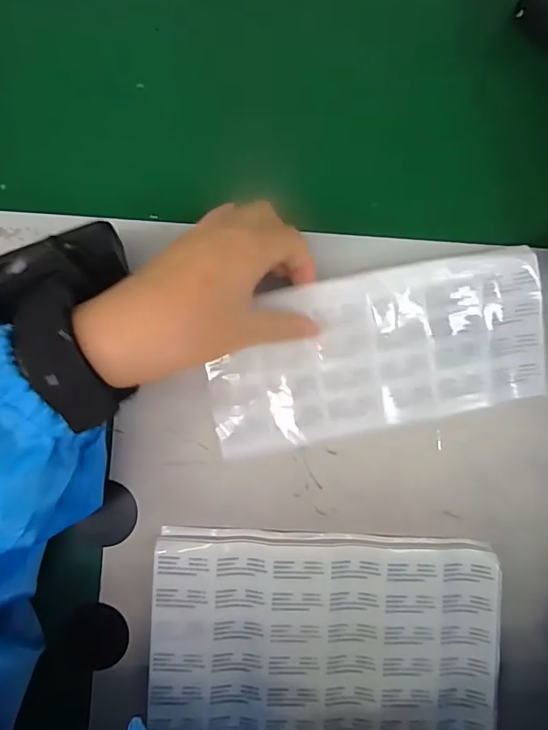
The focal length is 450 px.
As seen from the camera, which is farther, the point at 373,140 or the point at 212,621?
the point at 373,140

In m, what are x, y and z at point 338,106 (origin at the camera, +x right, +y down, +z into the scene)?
(0.073, -0.295, 0.522)

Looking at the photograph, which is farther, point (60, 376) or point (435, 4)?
point (435, 4)

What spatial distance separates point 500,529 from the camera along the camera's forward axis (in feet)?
0.89

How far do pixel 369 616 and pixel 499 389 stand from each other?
0.15 metres

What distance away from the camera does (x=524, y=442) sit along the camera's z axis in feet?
0.89

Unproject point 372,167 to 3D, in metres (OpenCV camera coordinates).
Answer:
(0.115, -0.230, 0.533)

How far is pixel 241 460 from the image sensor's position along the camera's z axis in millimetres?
260

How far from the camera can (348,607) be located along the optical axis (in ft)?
0.84

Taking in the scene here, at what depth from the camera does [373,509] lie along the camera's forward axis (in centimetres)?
26.3

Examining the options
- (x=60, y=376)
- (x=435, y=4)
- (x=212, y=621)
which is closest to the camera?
(x=60, y=376)

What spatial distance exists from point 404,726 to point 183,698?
0.416 feet

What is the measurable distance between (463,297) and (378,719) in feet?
0.80

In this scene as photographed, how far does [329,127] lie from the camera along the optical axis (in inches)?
20.90

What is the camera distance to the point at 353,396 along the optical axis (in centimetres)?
26.1

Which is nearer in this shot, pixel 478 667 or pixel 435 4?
pixel 478 667

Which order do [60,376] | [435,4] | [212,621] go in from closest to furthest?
[60,376] < [212,621] < [435,4]

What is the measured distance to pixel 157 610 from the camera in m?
0.25

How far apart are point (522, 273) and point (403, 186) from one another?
1.031 ft

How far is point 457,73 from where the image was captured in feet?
1.54

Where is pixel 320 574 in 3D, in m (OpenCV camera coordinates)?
(0.026, 0.119, 0.252)

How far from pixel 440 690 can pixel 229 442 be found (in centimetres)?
18.7

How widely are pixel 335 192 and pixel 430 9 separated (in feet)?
0.63
